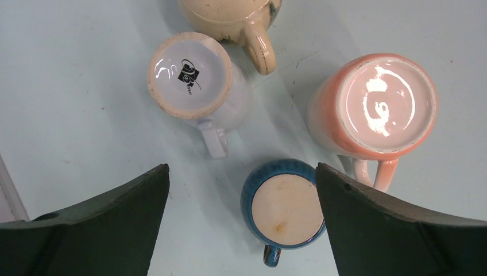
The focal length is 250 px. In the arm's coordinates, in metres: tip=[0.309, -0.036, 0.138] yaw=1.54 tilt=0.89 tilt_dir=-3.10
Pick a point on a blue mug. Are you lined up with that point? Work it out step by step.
Blue mug: pixel (279, 201)
Where the gripper would land if lowered vertically: (254, 157)
Offset right in the picture ~ 0.025 m
Offset up in the picture ~ -0.034 m
Picture right, in the arm's axes = (cos(yaw), sin(yaw)) = (cos(1.54), sin(1.54)) = (0.031, 1.000)
Picture up, in the arm's axes = (-sin(yaw), cos(yaw)) = (-1.000, 0.031)
Move = offset right * picture right + offset up * picture up = 0.025 * (0.031, 1.000) + (-0.034) * (-1.000, 0.031) = (0.035, 0.024) m
New position = tip + move = (0.309, -0.036) + (0.035, 0.024) = (0.344, -0.012) m
Length of the move = sqrt(0.035**2 + 0.024**2) = 0.042 m
Lined up (within 0.02 m)? 0.042 >= 0.02, so no
